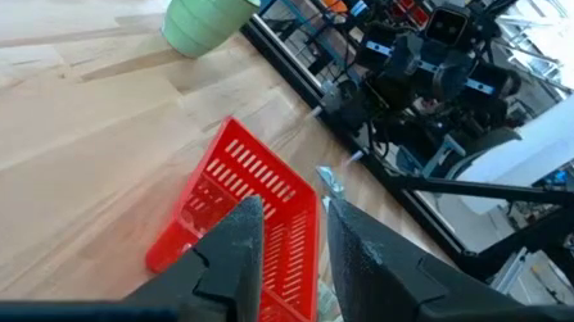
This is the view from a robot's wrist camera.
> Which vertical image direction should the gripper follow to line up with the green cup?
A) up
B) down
A)
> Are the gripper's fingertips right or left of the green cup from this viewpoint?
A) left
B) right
B)
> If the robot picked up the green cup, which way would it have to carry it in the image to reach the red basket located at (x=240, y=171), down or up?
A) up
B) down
B)
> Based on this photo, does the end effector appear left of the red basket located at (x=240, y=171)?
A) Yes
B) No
B)
